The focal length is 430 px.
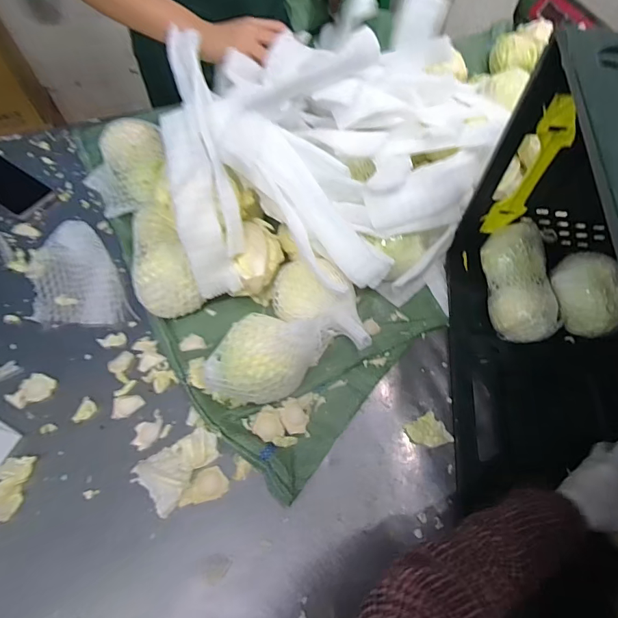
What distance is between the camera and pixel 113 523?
541mm

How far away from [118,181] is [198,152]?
0.890 ft

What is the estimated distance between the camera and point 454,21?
4.238 feet

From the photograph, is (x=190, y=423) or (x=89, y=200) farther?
(x=89, y=200)

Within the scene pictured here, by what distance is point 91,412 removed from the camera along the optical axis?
60.4 centimetres

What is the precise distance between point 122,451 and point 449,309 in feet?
1.710

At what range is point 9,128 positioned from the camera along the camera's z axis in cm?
132.6

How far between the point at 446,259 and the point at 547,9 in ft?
2.669

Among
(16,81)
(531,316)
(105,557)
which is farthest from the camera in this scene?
(16,81)

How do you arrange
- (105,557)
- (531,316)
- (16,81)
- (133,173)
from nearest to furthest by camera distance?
(105,557), (531,316), (133,173), (16,81)

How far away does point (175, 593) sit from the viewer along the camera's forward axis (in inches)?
19.84

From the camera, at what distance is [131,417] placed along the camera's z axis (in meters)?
0.606

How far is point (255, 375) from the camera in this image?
0.550 m

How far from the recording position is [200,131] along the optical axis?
0.542 meters

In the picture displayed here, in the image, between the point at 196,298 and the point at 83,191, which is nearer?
the point at 196,298

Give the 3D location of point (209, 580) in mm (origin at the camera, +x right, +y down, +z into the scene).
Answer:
(-113, 316, 512)

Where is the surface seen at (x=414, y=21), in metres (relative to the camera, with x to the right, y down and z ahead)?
(0.155, -0.417, 0.605)

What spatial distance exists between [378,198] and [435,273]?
0.611 feet

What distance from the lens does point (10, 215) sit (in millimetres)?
750

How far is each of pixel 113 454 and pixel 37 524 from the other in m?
0.104

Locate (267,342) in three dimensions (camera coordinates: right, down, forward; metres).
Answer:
(-0.051, 0.043, 0.556)

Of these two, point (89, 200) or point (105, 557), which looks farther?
point (89, 200)

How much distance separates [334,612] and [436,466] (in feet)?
0.707
